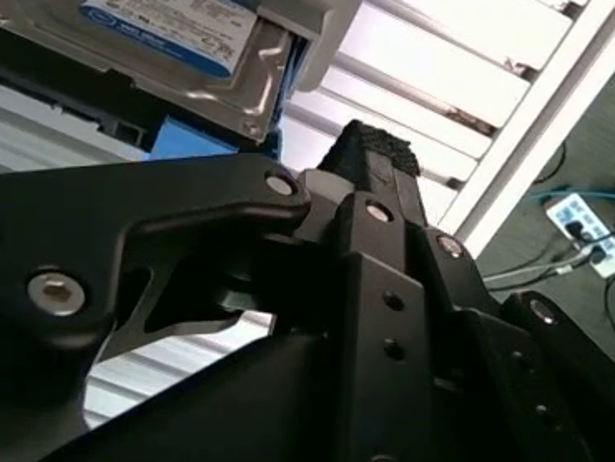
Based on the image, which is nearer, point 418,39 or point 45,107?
point 418,39

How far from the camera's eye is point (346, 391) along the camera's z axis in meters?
0.074

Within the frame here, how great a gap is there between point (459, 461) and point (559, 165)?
1340mm

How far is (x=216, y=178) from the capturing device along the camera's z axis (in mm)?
104

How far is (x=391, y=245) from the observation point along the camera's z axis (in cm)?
11.3

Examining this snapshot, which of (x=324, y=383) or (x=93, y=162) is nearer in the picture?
(x=324, y=383)

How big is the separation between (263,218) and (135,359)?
1.438 ft

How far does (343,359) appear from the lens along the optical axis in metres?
0.079

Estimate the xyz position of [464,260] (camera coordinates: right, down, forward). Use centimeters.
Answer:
(3.0, 0.5, 12.4)

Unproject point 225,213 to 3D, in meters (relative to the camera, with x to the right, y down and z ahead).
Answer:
(-0.012, -0.003, 0.099)

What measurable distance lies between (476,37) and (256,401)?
320mm

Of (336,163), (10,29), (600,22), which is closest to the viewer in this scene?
(336,163)

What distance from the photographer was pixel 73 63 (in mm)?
212

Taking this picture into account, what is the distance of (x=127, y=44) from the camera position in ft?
0.759

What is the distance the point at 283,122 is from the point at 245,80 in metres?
0.140

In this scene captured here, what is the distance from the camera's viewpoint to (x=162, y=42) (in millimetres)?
245

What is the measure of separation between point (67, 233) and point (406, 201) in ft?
0.247

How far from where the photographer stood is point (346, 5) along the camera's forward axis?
0.340m

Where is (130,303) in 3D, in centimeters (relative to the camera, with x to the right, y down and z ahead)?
(-2.5, 1.0, 9.5)

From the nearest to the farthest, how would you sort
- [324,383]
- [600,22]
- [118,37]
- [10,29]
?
[324,383]
[10,29]
[118,37]
[600,22]

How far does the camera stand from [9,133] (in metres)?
0.407

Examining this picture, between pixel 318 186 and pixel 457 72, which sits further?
pixel 457 72

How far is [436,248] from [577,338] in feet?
0.095
